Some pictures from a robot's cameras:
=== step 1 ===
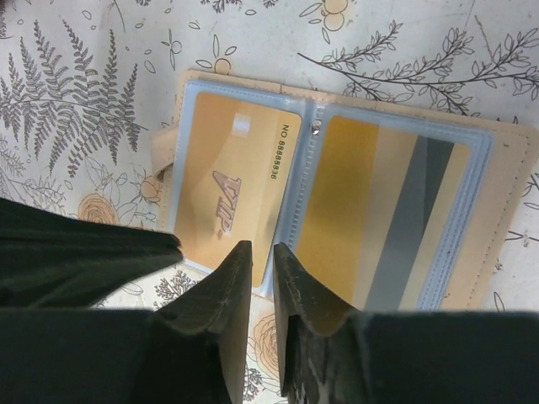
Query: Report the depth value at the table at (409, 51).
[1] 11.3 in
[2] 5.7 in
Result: [2]
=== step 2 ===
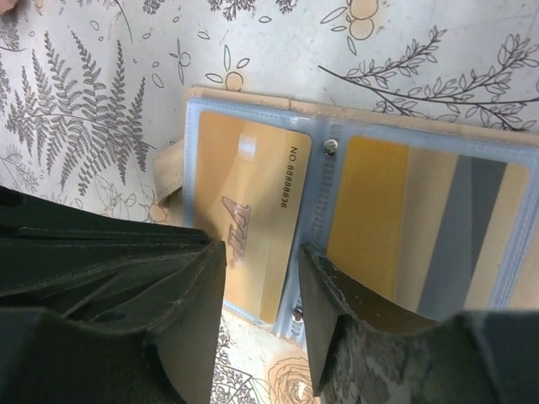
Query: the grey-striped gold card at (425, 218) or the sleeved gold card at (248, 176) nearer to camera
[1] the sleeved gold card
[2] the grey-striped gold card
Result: [2]
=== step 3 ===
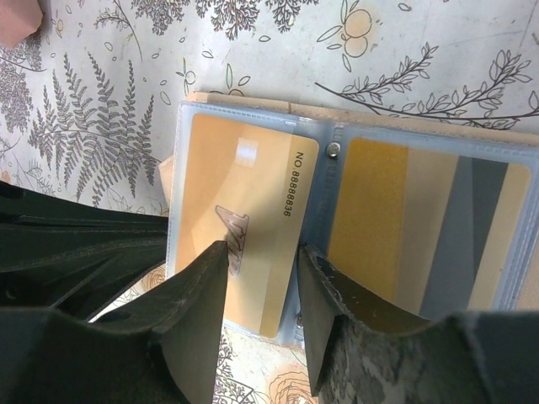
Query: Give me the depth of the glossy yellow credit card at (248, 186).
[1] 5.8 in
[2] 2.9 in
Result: [1]
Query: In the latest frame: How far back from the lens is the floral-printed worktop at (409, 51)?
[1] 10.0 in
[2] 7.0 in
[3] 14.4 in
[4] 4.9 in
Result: [4]
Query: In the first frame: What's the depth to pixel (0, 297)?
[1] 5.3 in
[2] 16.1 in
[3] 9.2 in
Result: [1]
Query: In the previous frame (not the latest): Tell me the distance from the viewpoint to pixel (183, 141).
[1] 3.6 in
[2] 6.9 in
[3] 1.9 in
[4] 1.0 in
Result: [2]
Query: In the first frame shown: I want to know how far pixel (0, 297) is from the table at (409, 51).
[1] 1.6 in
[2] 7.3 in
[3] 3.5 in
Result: [2]
